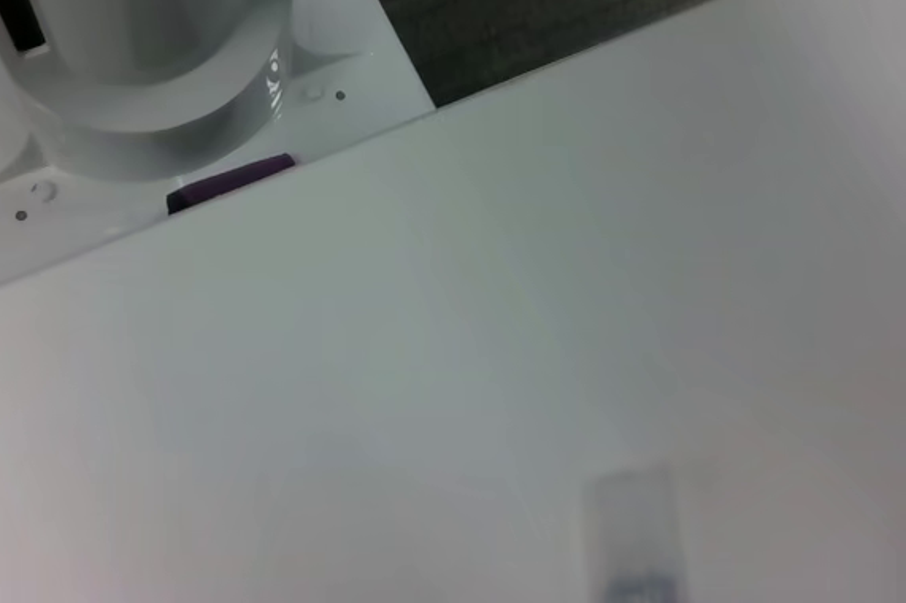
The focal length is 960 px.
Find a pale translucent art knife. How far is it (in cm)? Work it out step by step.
Location: (635, 533)
Endpoints: (586, 543), (677, 534)
Span in pixels = sqrt((677 - 586)**2 + (543 - 534)**2) = 91 px
Real span ~ 1.9 cm
Depth = focal length * real span / span in pixels = 960 * 1.9 / 91 = 20.0 cm
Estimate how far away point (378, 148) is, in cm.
21.5
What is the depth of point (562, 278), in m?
0.211
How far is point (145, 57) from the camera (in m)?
0.608
